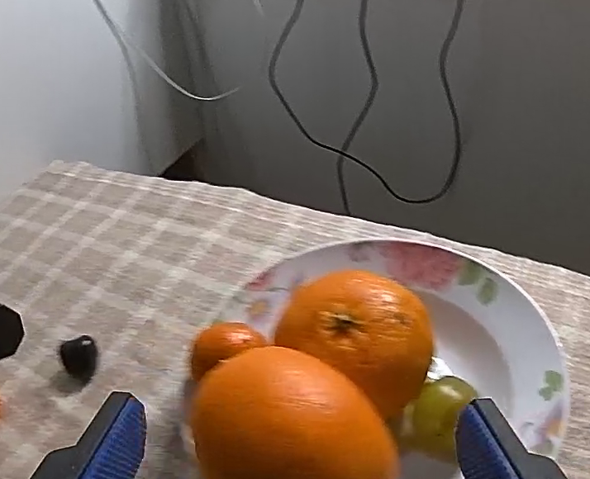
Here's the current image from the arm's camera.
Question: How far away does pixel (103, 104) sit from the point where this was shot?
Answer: About 22.9 inches from the camera.

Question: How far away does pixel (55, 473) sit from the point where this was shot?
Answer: About 3.1 inches from the camera.

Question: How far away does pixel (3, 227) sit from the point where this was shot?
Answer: About 16.4 inches from the camera.

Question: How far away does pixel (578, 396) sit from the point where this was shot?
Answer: About 8.9 inches from the camera.

